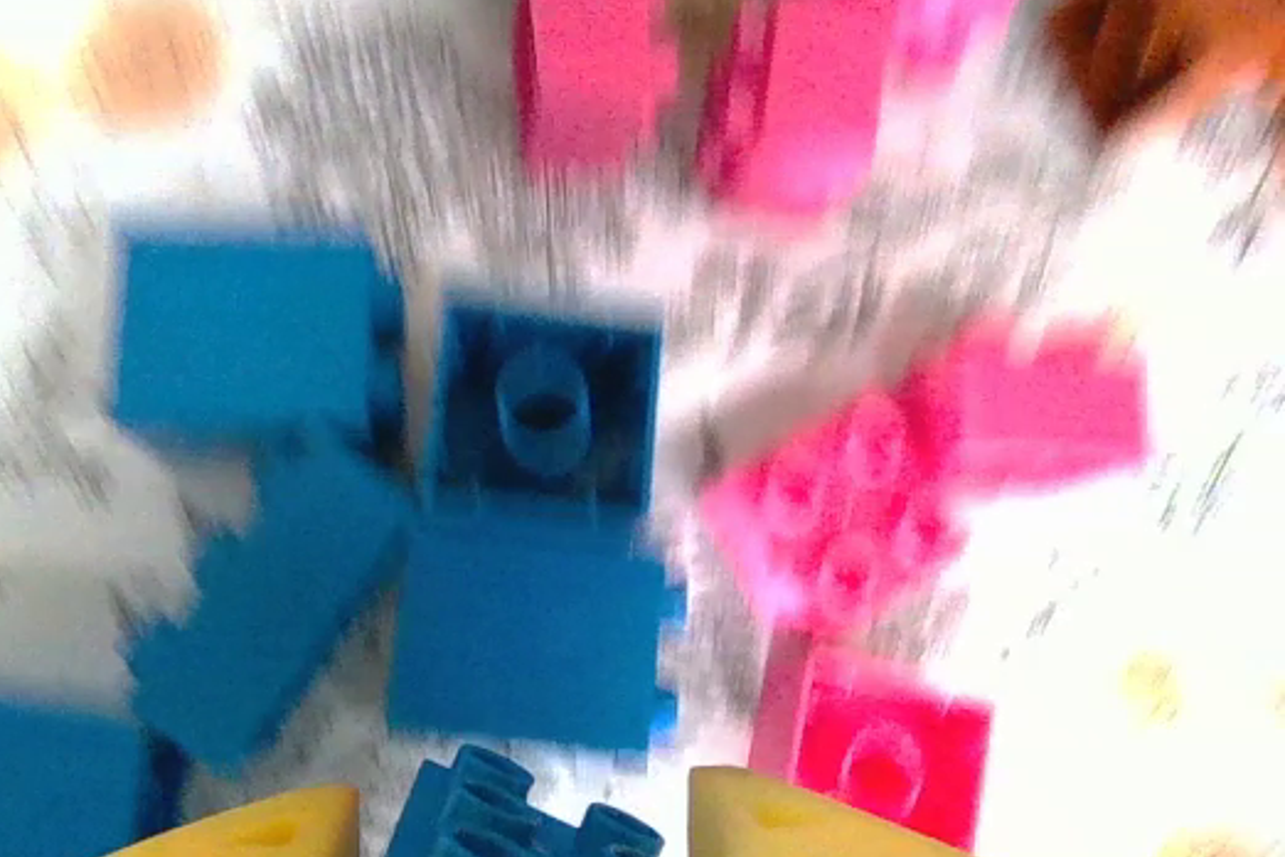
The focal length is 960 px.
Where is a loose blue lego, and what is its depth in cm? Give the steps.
Position in the image: (523, 621)
Edge pixels: (400, 623), (657, 650)
Size in pixels = sqrt((657 - 400)**2 + (650 - 623)**2) = 258 px
Physical size ~ 3.8 cm
Depth = focal length * physical size / size in pixels = 960 * 3.8 / 258 = 14.1 cm
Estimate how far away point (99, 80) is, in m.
0.182
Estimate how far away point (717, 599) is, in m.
0.174
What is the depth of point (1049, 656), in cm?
17.6
